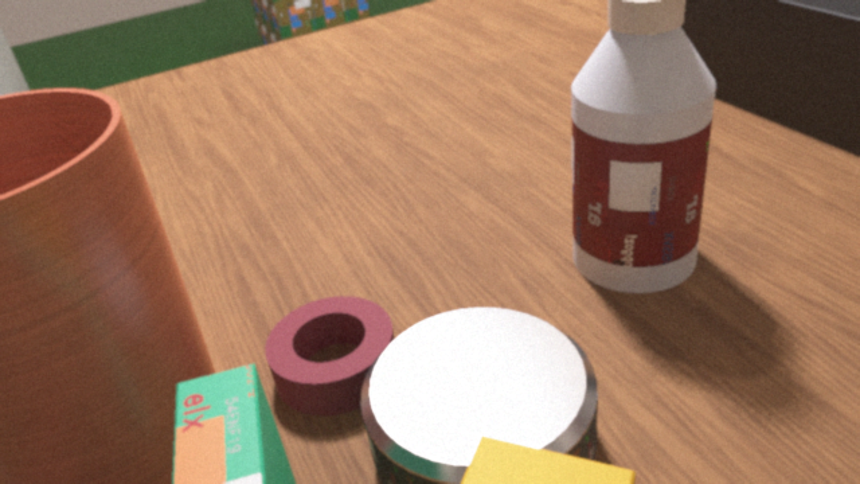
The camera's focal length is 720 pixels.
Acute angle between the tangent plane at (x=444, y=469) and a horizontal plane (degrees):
44
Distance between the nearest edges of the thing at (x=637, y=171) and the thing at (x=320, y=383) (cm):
10
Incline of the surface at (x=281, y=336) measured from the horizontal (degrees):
0
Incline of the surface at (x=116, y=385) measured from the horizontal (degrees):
89
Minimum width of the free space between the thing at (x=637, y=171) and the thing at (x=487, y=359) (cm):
7
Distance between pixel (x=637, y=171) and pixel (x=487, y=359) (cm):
11
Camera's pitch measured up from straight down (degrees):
56
